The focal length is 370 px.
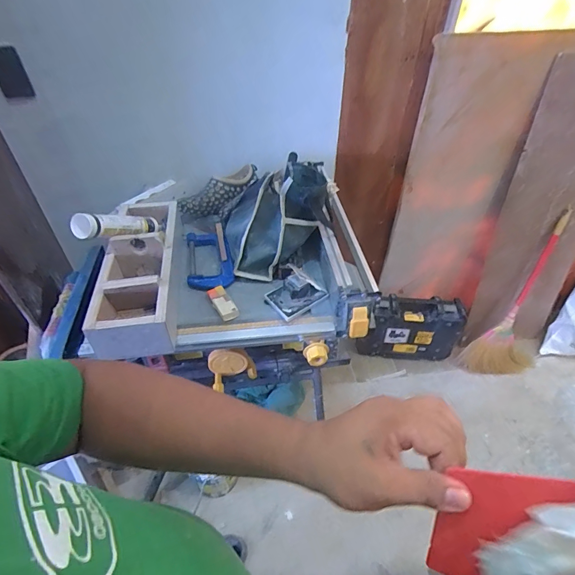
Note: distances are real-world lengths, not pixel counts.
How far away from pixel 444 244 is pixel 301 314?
3.211 ft

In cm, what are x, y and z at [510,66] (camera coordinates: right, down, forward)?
(65.5, -64.8, 108.7)

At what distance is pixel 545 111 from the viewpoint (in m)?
1.189

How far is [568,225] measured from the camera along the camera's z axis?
1448 millimetres

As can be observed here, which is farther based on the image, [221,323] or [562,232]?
[562,232]

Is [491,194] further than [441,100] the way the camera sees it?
Yes

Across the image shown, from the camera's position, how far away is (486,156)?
1.279 meters

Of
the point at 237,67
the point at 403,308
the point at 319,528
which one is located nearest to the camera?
the point at 237,67

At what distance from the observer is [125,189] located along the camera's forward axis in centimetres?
143.3

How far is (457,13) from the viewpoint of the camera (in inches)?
38.91

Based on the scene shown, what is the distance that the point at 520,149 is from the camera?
4.160 feet

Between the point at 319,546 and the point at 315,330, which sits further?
the point at 319,546

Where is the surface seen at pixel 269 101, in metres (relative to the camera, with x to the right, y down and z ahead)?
(-0.055, -0.570, 1.136)

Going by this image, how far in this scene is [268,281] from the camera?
2.810 feet

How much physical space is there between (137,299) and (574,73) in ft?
4.594

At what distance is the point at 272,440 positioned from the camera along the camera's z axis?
289mm

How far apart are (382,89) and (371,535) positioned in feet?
4.577

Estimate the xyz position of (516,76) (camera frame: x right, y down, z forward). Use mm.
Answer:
(686, -631, 1111)

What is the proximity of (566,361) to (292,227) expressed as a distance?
160.5 cm

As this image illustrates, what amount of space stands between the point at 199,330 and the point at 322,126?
32.18 inches

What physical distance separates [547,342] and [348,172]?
126.9 centimetres

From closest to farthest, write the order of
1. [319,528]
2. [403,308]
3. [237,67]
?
1. [237,67]
2. [319,528]
3. [403,308]

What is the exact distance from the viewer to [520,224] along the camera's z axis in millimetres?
1438
